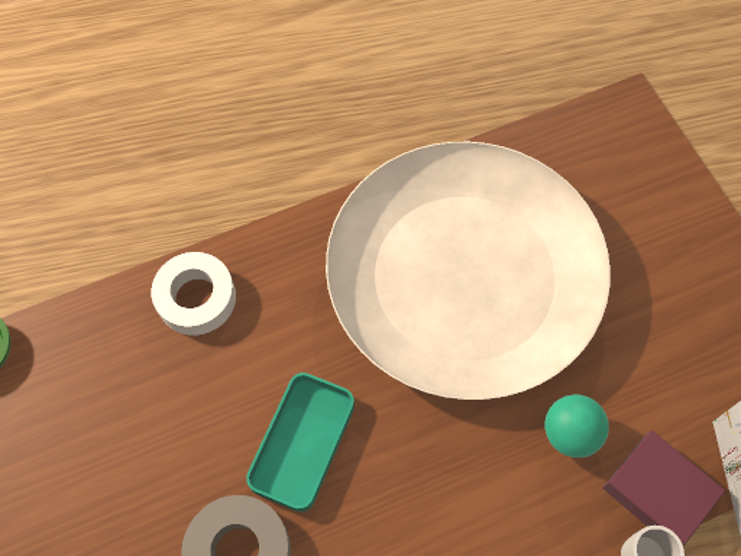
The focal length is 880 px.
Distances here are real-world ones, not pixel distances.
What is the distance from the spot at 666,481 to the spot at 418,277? 22.6 cm
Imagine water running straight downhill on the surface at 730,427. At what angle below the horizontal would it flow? 90 deg
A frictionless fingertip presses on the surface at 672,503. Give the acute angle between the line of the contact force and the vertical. 0 deg
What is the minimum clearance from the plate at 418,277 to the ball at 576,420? 1.5 cm
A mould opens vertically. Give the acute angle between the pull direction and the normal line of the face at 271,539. 0 deg
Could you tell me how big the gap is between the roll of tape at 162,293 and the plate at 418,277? 7.1 cm
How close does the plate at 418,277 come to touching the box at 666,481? 7.0 cm
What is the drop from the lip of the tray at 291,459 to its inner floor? 1.3 cm
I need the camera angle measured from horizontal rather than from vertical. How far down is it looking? 66 deg
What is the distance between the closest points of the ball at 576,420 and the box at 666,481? 1.8 cm
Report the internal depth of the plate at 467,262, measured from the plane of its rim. 2.4 cm
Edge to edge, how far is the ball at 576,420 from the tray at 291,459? 13.3 cm
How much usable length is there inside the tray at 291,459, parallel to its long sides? 8.6 cm
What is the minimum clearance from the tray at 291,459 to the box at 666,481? 18.1 cm
